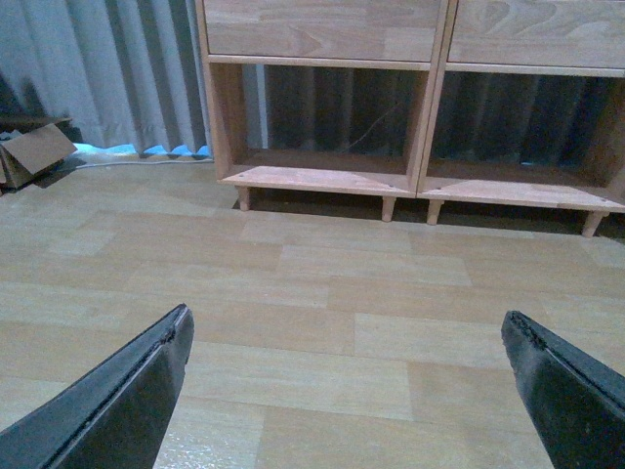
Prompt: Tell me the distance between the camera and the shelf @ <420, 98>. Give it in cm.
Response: 104.6

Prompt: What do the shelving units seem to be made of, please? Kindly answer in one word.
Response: Wood

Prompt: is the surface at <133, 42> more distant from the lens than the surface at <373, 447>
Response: yes

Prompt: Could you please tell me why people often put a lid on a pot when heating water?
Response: A lid keeps heat in, so the water boils sooner.

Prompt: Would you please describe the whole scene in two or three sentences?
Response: A wide, mostly empty floor with a light wood-like pattern stretches towards two open units standing on short legs. Blue-grey curtains hang behind them, and an open brown box sits near the left edge. Two dark gripper fingers reach in from the bottom corners.

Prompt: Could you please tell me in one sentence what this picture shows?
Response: The picture shows a room with a pale floor, open shelving units along the back, and two dark gripper fingers at the lower corners.

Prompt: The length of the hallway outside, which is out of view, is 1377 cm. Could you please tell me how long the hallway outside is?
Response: The hallway outside is 1377 cm long.

